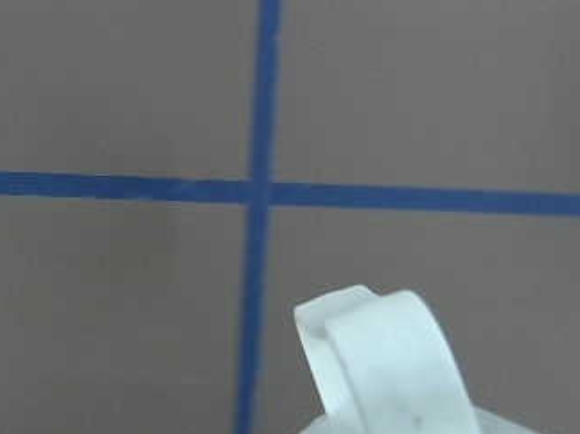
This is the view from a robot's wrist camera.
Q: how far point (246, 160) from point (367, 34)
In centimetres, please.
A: Approx. 7.8 cm
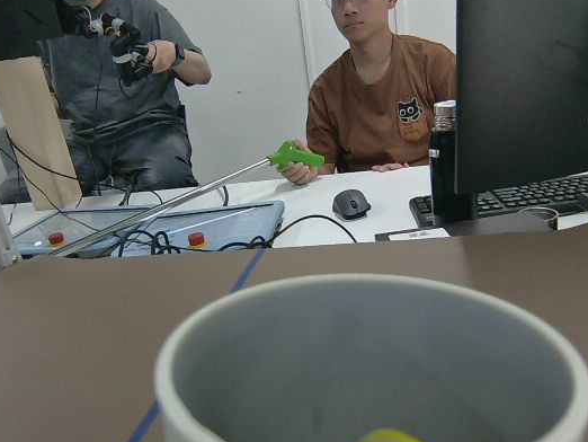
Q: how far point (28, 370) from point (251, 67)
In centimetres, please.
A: Approx. 218.7 cm
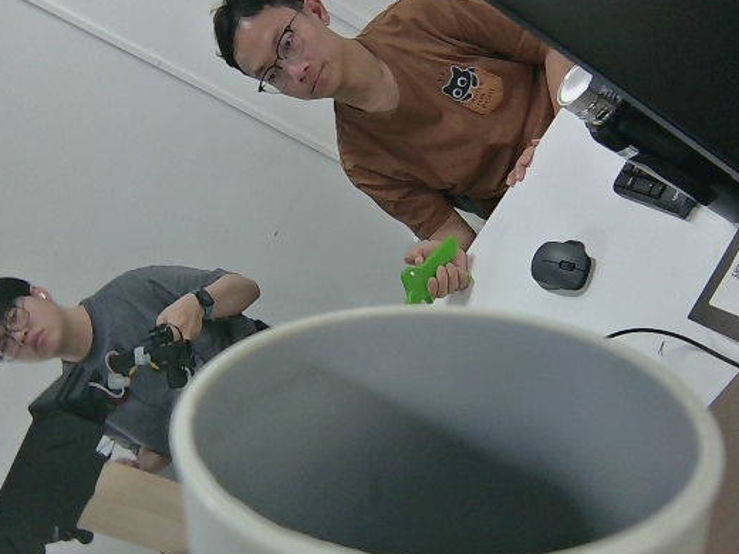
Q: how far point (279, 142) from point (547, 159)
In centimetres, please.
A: Approx. 139.0 cm
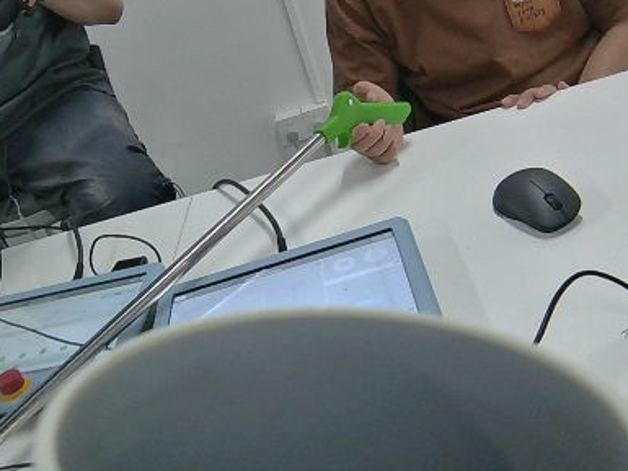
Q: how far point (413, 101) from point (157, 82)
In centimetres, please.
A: Approx. 116.0 cm
